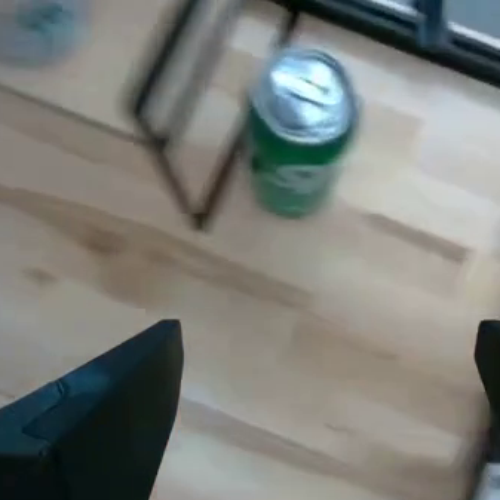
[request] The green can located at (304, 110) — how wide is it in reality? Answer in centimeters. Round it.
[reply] I'd estimate 6 centimeters.
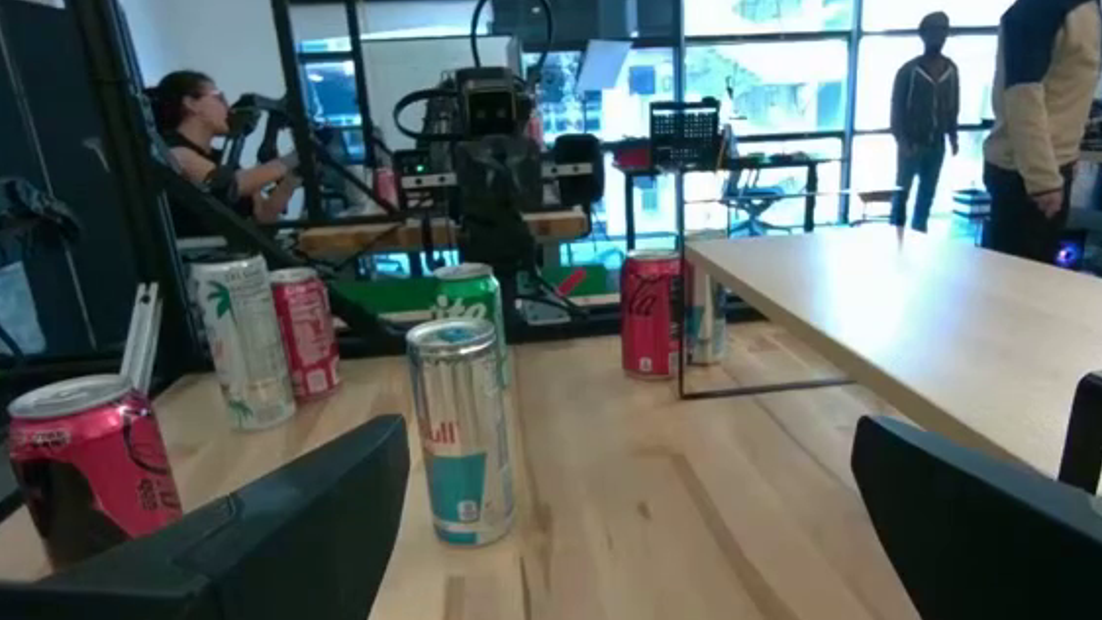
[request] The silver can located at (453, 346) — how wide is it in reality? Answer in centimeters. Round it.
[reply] I'd estimate 5 centimeters.
